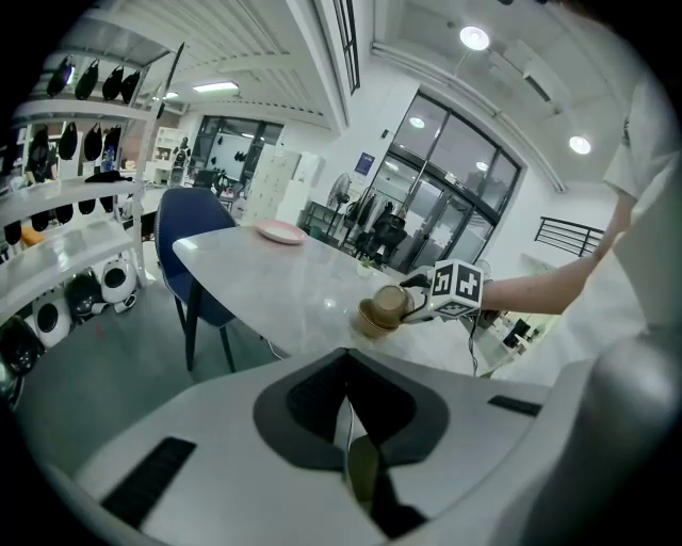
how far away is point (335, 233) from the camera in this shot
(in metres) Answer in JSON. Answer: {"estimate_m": 3.76}
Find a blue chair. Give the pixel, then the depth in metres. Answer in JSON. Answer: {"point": [197, 230], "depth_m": 0.57}
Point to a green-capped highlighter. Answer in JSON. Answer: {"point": null}
